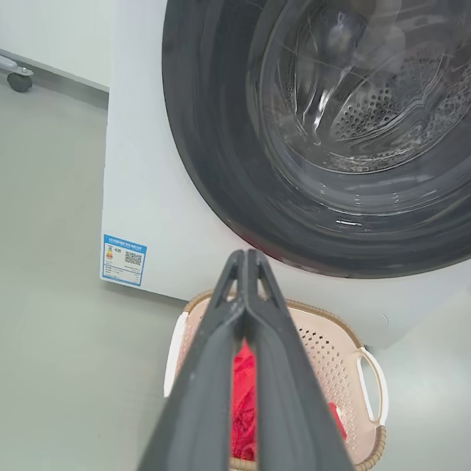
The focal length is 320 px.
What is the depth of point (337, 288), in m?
0.54
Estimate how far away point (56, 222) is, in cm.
64.2
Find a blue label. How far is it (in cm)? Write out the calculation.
Location: (124, 258)
Edges: (102, 258), (144, 264)
Size in the image = √((144 − 102)² + (264 − 258)²) = 42 px
Physical size ≈ 7.4 cm
Distance from the camera = focal length × physical size ÷ size in the image = 320 × 7.4 ÷ 42 = 56.4 cm
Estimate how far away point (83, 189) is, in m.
0.73
